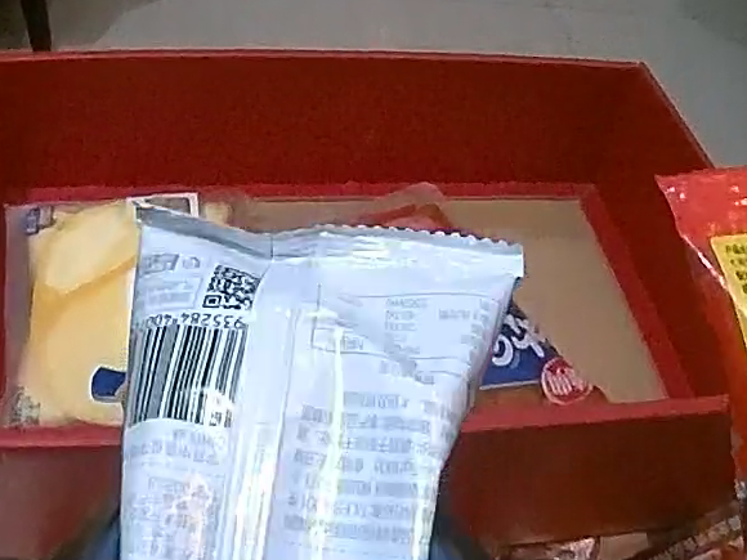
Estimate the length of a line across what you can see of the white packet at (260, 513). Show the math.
Physical size ≈ 4.4 cm
Edges: (122, 493), (429, 539)
Size in pixels = sqrt((429 - 122)^2 + (539 - 493)^2) = 310 px
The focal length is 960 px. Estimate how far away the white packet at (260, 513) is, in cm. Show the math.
Depth = focal length * physical size / size in pixels = 960 * 4.4 / 310 = 13.6 cm
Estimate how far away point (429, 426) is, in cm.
13.9
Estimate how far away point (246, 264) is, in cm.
15.5
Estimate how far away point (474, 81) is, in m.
0.381
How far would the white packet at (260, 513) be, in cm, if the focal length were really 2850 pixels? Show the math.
Depth = focal length * physical size / size in pixels = 2850 * 4.4 / 310 = 40.5 cm
